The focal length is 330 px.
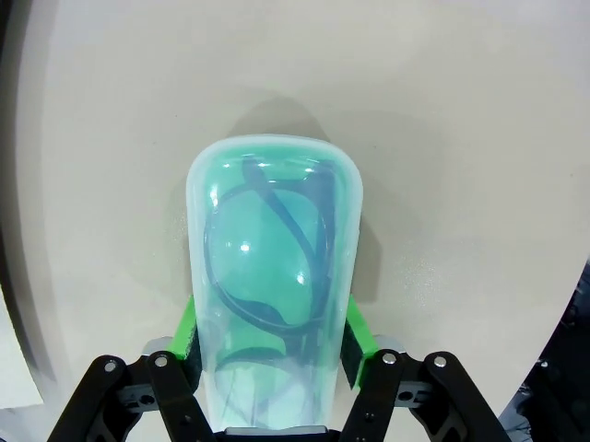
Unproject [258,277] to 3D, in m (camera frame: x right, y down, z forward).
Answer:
(-0.012, 0.017, 0.110)

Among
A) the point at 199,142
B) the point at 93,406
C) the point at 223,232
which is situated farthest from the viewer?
the point at 199,142

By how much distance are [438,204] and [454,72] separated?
0.06 m

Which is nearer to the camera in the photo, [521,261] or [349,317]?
[349,317]

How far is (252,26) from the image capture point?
112 mm

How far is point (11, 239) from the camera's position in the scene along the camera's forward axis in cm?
14.5

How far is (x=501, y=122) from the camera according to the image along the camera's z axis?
0.401ft

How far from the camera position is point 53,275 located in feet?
0.50

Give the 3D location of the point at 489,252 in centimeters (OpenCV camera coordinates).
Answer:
(9.4, 1.3, 14.3)

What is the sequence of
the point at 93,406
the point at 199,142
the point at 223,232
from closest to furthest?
the point at 93,406
the point at 223,232
the point at 199,142

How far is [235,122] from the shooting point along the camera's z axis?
0.412 ft

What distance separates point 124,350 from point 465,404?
17.4cm

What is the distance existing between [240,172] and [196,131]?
3.8cm

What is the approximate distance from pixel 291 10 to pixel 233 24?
0.02m

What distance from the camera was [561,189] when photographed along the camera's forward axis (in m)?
0.13

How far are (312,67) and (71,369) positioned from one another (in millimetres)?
234

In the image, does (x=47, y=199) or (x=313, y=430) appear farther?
(x=47, y=199)

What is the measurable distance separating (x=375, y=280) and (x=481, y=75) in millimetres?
104

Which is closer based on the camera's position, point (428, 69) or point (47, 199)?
point (428, 69)

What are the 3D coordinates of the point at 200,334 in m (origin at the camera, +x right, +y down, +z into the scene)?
(-0.035, 0.040, 0.116)

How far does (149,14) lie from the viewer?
10.9cm

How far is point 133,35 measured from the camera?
11.2 cm

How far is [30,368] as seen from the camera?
18.2cm
